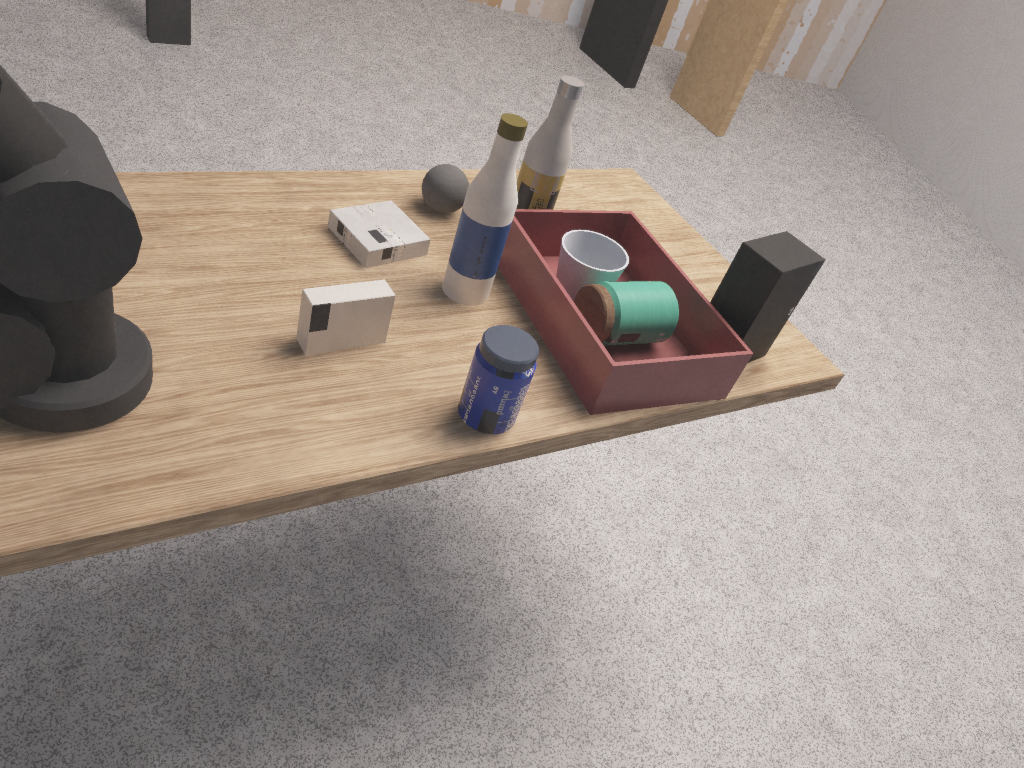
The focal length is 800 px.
what is distance of the box located at (765, 288) to the camera
Measure in centimetres. 94.9 centimeters
Find the real distance, not the image one, between the box located at (765, 288) and the jar located at (498, 379). Measure in centimetres. 37.3 centimeters
Next: the point at (413, 762) or the cup located at (592, 255), which is closer to the camera? The cup located at (592, 255)
Which one is closer to the lens, the ball located at (445, 188) or the point at (865, 95), in this image? The ball located at (445, 188)
From this vantage point, how far off is the jar located at (498, 379) (centimetres)? 77.7 centimeters
I need the actual distance from the ball located at (445, 188) to the cup located at (592, 255), not the on-screen one. Measure in centimetres. 21.9 centimeters
Tell me which of the point at (986, 706) and the point at (997, 578) is more distant from the lens. The point at (997, 578)
